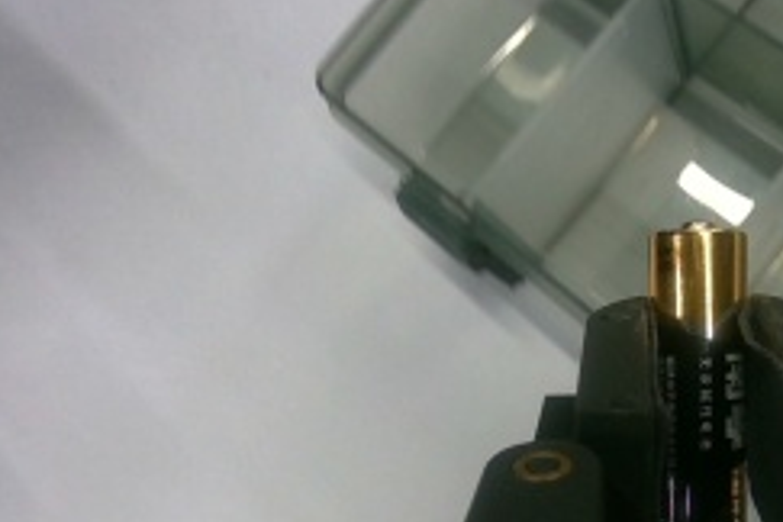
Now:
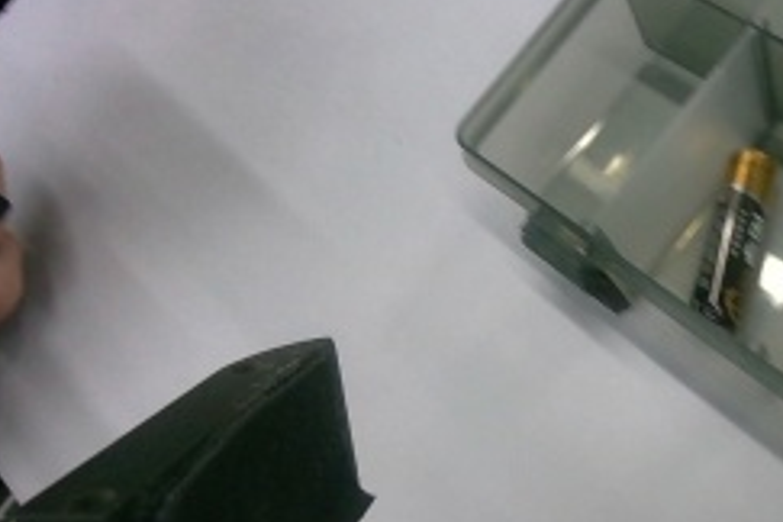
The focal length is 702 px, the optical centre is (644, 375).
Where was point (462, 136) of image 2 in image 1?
[323, 84]
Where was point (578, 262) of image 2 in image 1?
[458, 235]
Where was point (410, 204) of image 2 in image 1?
[281, 149]
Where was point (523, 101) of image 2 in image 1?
[397, 39]
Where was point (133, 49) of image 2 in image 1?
out of view
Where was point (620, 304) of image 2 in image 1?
[511, 276]
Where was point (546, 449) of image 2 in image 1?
[432, 434]
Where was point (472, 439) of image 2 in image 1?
[352, 421]
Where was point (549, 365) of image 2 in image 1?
[436, 341]
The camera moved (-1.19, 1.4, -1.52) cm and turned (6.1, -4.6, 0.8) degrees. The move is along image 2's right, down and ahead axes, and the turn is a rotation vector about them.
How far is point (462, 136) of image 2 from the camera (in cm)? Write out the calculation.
In image 1: (323, 84)
Lens distortion: small
Corrected for the turn = (323, 84) rotated by (-6.1, 4.6, -0.8) degrees = (396, 180)
Parallax in x = 396 - 462 = -66 px
Pixels from centre = 396 - 644 = -248 px
Depth = (focal length × move right - pixels from centre × move ahead) / parallax = (702 × (-1.19) - (-248) × (-1.52)) / (-66) = (-835.38 - 376.96) / (-66) = -1212.34 / (-66) = 18.4 cm
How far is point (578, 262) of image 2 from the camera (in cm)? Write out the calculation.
In image 1: (458, 235)
Lens distortion: small
Corrected for the turn = (458, 235) rotated by (-6.1, 4.6, -0.8) degrees = (518, 315)
Parallax in x = 518 - 578 = -60 px
Pixels from centre = 518 - 644 = -126 px
Depth = (focal length × move right - pixels from centre × move ahead) / parallax = (702 × (-1.19) - (-126) × (-1.52)) / (-60) = (-835.38 - 191.52) / (-60) = -1026.9 / (-60) = 17.1 cm
